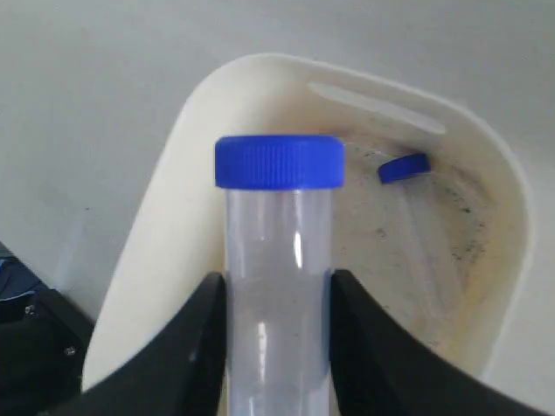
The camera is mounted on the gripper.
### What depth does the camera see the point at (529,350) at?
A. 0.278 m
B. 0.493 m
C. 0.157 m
A. 0.278 m

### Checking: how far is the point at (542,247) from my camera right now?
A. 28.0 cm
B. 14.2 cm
A. 28.0 cm

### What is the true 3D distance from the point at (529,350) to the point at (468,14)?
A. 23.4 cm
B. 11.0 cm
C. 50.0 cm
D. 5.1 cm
A. 23.4 cm

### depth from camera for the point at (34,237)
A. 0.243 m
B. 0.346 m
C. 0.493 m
C. 0.493 m

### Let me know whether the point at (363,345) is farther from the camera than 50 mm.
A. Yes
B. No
A. Yes

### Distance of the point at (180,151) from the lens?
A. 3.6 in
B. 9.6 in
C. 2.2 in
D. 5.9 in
B. 9.6 in

